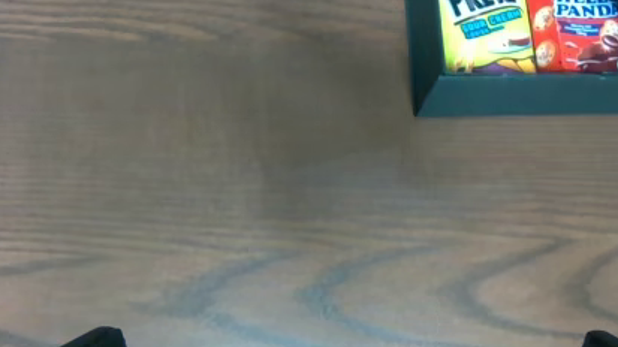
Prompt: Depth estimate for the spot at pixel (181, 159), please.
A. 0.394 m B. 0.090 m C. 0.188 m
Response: A.

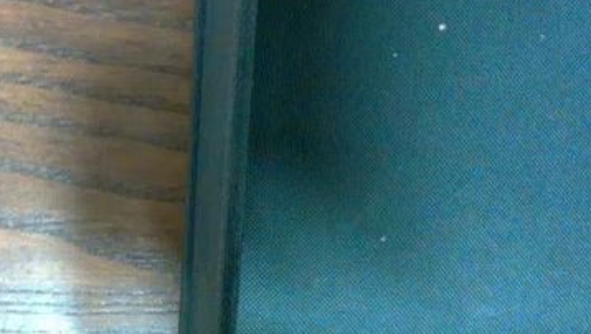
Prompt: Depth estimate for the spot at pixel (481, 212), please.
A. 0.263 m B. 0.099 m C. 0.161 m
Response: C.

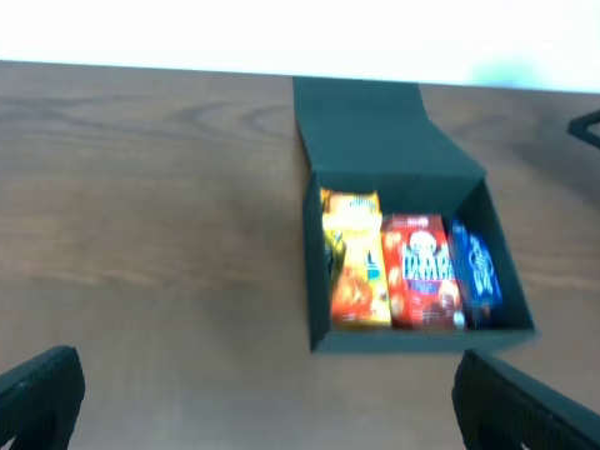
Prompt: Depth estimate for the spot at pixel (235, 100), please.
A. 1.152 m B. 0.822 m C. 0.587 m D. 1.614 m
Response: C.

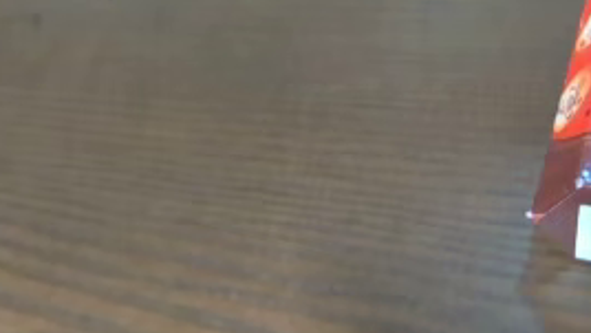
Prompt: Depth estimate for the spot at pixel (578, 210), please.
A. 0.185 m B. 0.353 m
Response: A.

